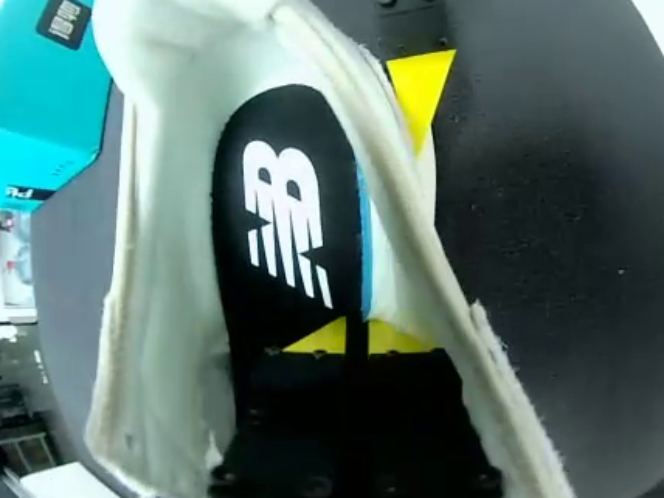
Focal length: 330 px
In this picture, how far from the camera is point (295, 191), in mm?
The camera is 109 millimeters from point (295, 191).
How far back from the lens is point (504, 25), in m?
About 0.112 meters from the camera.
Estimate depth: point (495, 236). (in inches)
Its depth is about 4.7 inches.
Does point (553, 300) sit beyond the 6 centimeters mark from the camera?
Yep.
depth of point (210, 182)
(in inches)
Somewhere near 4.5 inches.
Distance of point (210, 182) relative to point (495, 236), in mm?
Around 113 millimeters.
